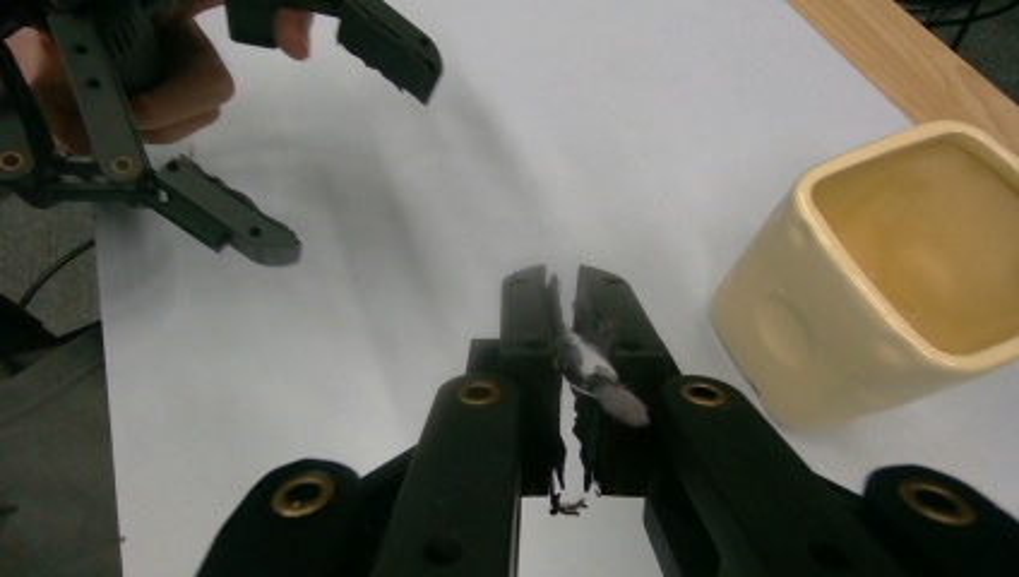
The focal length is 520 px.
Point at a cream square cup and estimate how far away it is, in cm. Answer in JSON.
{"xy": [863, 306], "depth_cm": 16.6}
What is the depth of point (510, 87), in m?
0.358
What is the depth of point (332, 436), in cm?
26.1
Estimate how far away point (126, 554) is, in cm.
24.4
